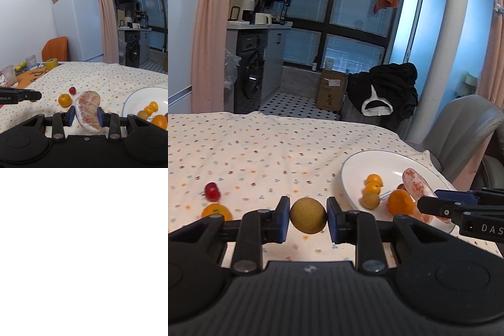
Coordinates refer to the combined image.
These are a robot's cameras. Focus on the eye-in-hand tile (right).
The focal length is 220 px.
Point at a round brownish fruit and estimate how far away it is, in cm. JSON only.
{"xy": [308, 214], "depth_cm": 13.3}
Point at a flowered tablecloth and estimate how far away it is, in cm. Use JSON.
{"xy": [223, 147], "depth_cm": 38.1}
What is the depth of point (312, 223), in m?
0.13
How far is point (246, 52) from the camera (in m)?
1.55
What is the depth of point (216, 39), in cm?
102.8
